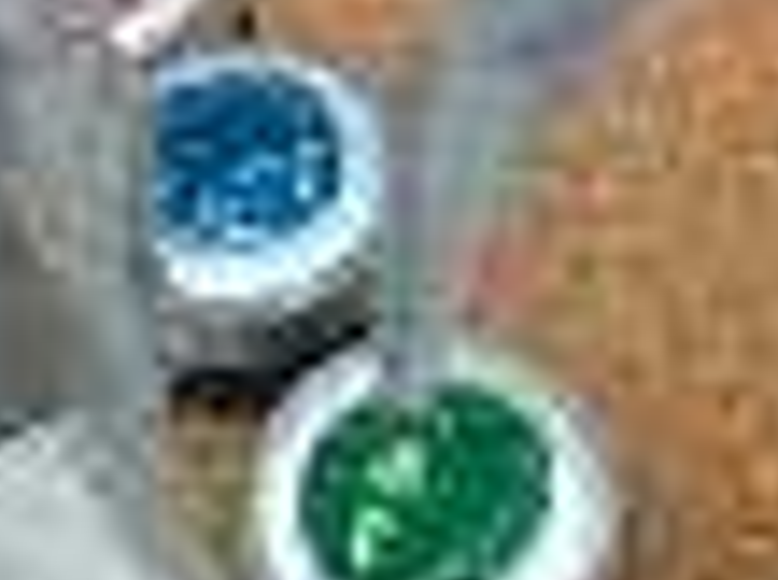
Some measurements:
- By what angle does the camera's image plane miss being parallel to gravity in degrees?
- 56°
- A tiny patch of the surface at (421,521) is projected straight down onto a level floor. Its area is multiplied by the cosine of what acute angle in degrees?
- 7°
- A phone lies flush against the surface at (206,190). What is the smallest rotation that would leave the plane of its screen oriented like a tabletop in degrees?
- 10°
